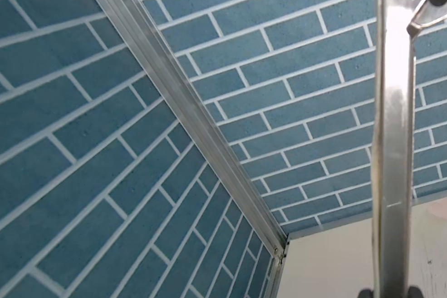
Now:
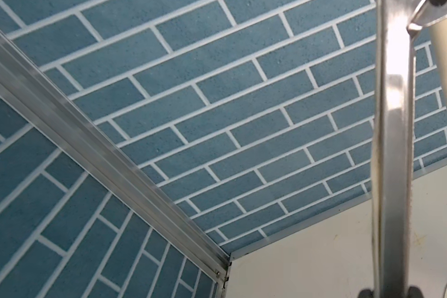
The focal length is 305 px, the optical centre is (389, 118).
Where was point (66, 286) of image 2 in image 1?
[172, 232]
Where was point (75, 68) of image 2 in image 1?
[199, 56]
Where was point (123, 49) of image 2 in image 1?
[237, 45]
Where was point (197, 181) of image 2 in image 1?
[272, 164]
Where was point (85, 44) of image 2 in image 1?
[210, 38]
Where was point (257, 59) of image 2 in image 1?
[339, 63]
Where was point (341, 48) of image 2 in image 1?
hidden
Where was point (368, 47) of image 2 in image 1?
[435, 61]
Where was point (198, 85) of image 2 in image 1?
[288, 80]
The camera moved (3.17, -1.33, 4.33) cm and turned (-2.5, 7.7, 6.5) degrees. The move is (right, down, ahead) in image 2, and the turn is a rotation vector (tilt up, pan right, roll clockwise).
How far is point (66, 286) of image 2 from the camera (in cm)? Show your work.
In image 1: (172, 232)
Lens distortion: small, but non-square pixels can throw off triangulation
Depth by eye: about 36.1 cm
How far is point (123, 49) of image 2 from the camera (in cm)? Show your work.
In image 1: (237, 45)
Lens distortion: small, but non-square pixels can throw off triangulation
Depth by eye: about 39.7 cm
